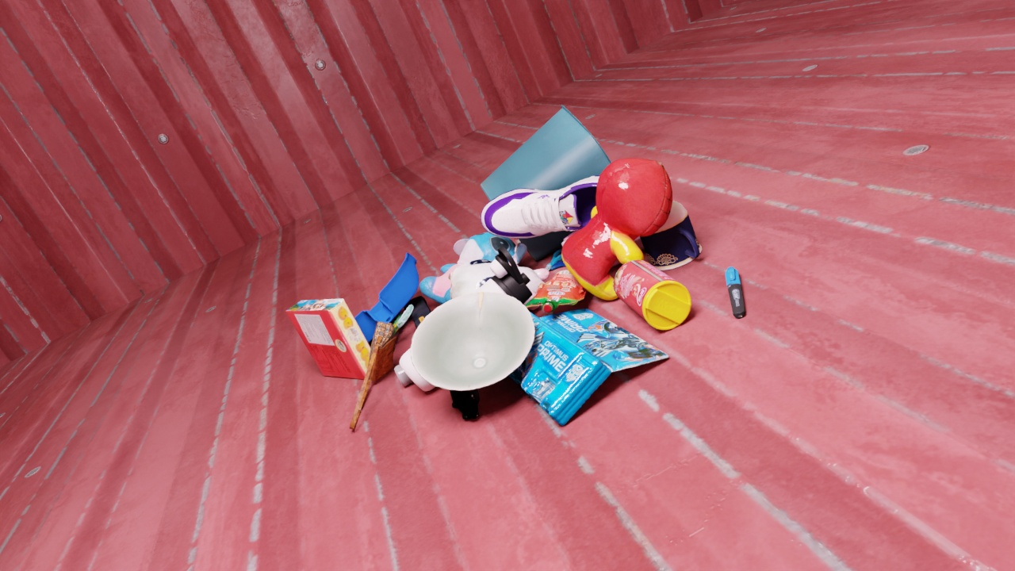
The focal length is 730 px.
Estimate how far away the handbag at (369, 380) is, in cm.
114.3
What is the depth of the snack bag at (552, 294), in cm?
111.3
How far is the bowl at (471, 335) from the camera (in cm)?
99.3
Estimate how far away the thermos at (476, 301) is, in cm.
108.5
